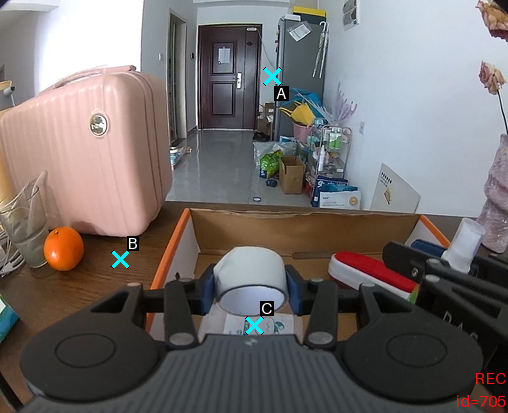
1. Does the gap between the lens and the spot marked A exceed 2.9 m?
Yes.
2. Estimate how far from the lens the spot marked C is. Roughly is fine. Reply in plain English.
Relative to the camera, the spot marked C sits at a depth of 0.18 m.
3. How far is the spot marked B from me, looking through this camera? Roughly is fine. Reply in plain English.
Along the camera's viewing axis, the spot marked B is 0.29 m out.
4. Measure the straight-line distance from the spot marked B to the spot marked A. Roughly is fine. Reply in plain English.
The spot marked B and the spot marked A sit about 4.50 m from each other.
